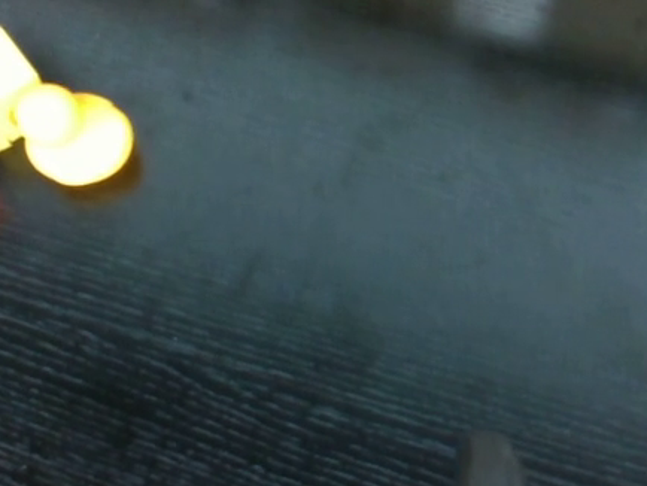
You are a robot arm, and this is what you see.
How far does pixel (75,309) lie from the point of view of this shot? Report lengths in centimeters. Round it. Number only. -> 42
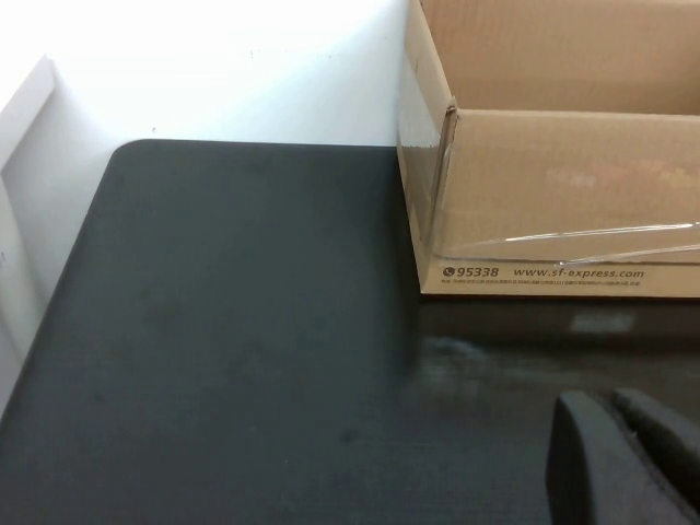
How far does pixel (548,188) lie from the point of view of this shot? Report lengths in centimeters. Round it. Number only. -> 42
